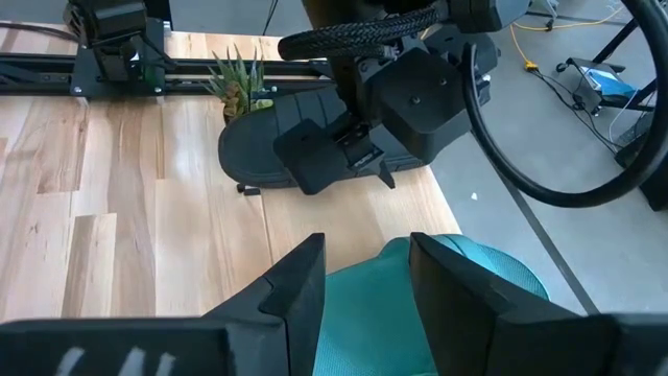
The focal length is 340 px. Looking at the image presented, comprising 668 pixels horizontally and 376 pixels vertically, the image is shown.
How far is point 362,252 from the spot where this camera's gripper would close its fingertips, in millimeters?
375

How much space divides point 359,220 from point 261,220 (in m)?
0.143

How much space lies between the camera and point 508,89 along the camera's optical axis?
2499mm

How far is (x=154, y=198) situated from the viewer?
0.447 meters

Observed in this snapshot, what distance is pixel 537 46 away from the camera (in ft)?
9.830

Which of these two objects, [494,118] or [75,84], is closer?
[75,84]

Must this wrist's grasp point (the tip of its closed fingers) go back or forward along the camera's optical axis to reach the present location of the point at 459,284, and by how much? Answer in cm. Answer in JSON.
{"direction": "back", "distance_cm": 3.8}

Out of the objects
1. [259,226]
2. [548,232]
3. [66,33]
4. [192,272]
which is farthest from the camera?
[548,232]

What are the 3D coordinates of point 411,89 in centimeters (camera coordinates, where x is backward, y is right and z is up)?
(-23.3, 4.8, 6.9)

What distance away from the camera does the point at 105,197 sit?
43.1cm

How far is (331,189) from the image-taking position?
0.526m

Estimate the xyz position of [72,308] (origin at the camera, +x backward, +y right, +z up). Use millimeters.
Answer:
(-354, -285, -127)

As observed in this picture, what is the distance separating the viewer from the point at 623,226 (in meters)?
1.963

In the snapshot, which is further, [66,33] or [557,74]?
[557,74]

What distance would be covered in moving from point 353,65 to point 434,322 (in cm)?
19.7

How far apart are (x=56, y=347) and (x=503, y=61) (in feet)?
10.454

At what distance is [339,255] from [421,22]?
0.321 m

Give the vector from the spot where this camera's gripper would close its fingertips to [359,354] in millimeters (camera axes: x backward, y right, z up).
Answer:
(-119, 2, -94)

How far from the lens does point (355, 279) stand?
0.259 meters

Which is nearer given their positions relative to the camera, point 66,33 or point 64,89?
point 64,89

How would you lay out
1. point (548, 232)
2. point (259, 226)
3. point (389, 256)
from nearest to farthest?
point (389, 256)
point (259, 226)
point (548, 232)

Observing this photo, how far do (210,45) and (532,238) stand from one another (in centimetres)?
174.8

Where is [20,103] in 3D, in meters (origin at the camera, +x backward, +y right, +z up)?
(-0.477, -0.458, 0.121)

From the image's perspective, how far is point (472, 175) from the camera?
1.903 meters

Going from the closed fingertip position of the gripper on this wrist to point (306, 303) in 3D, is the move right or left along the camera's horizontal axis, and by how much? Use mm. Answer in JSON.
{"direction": "left", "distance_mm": 18}

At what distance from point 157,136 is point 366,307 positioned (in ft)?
1.390

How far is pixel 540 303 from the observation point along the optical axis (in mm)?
63
